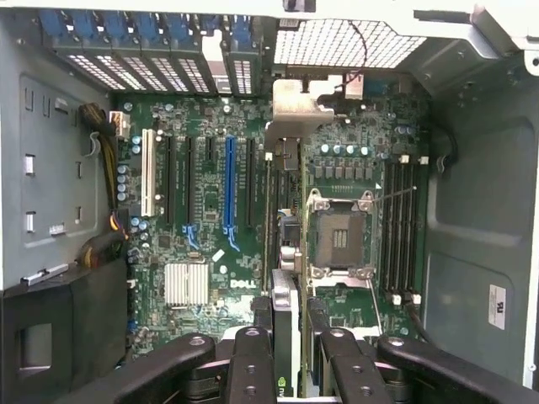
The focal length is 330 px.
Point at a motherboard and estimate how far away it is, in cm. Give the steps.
Location: (210, 204)
Endpoints: (131, 225), (420, 225)
Span in the image = 420 - 131 = 289 px
Actual span ≈ 29.9 cm
Distance from the camera = focal length * actual span / span in the image = 330 * 29.9 / 289 = 34.1 cm
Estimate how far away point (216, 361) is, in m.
0.096
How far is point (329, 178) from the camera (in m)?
0.343
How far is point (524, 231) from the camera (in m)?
0.211
